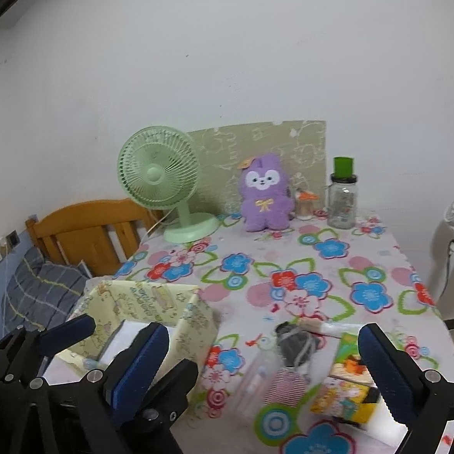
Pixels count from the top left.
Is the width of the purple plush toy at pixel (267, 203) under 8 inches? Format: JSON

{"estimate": true}

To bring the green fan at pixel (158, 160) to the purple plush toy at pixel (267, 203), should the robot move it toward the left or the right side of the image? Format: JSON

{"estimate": "right"}

